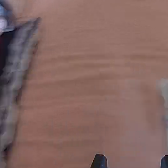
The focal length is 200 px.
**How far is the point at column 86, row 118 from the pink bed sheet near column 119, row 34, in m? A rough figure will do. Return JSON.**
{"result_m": 0.12}

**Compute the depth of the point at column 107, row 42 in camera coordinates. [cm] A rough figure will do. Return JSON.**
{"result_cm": 22}

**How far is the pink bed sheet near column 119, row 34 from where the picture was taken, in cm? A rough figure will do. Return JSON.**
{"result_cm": 23}

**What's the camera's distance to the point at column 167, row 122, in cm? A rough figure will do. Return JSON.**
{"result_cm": 14}

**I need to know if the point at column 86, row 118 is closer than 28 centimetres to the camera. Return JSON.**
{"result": true}

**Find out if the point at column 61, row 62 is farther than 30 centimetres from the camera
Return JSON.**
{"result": false}

